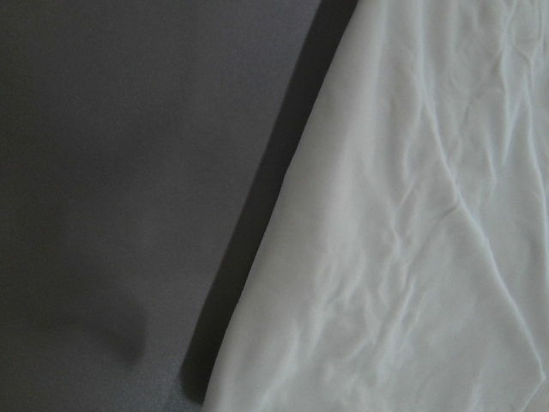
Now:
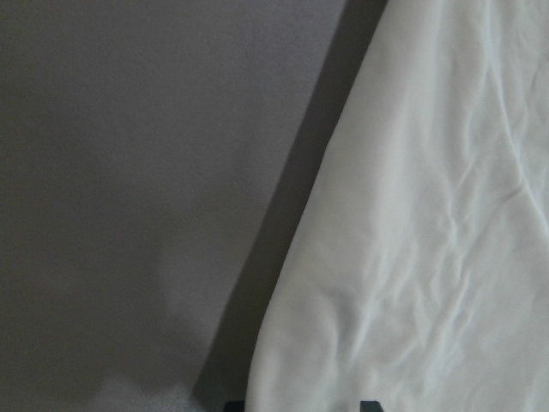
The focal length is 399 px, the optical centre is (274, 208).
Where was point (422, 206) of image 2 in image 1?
[368, 223]
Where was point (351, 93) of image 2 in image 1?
[304, 132]
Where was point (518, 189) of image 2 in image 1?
[454, 206]
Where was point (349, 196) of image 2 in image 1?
[302, 217]
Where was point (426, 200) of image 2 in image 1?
[372, 218]
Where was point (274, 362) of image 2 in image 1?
[242, 357]
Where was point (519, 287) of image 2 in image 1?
[461, 290]
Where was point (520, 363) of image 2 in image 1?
[465, 357]
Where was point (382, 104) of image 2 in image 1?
[329, 141]
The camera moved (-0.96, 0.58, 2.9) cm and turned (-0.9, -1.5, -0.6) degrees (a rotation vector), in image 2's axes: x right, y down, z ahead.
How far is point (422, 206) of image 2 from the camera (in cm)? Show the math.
Match in image 1: (368, 223)
Lens distortion: small
Corrected for the turn = (368, 223) rotated by (0.9, 1.5, 0.6) degrees = (379, 218)
Parallax in x = 379 - 422 = -43 px
Pixels from centre = 379 - 274 = 105 px
Depth = (focal length * move right - pixels from centre * move ahead) / parallax = (399 * (-0.96) - 105 * 2.9) / (-43) = (-383.04 - 304.5) / (-43) = -687.54 / (-43) = 16.0 cm
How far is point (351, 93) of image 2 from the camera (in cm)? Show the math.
Match in image 1: (304, 132)
Lens distortion: small
Corrected for the turn = (304, 132) rotated by (0.9, 1.5, 0.6) degrees = (315, 126)
Parallax in x = 315 - 351 = -36 px
Pixels from centre = 315 - 274 = 41 px
Depth = (focal length * move right - pixels from centre * move ahead) / parallax = (399 * (-0.96) - 41 * 2.9) / (-36) = (-383.04 - 118.9) / (-36) = -501.94 / (-36) = 13.9 cm
